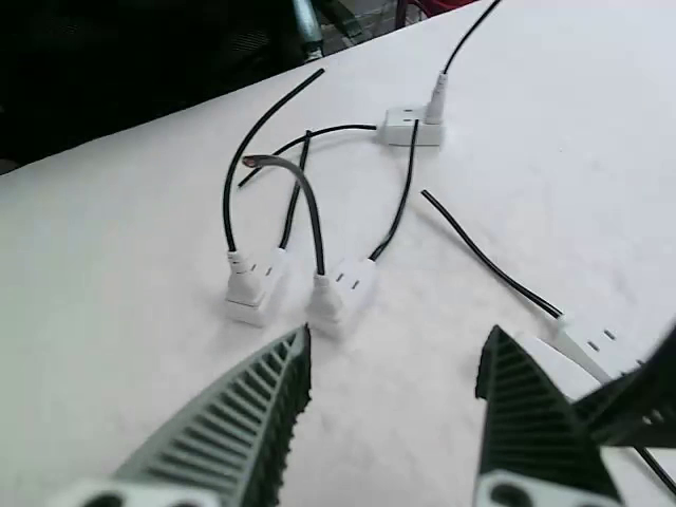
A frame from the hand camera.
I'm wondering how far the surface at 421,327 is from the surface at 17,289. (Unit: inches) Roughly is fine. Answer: Estimated: 13 inches.
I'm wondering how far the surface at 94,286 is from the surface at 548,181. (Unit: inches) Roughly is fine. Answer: Estimated: 14 inches.
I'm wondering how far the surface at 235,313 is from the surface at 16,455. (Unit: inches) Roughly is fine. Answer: Estimated: 6 inches.
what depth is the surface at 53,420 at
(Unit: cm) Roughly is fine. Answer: Roughly 32 centimeters.
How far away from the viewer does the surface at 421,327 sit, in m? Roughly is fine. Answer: Its depth is about 0.30 meters.
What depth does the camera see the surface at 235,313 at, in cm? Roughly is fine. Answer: Approximately 33 centimeters.
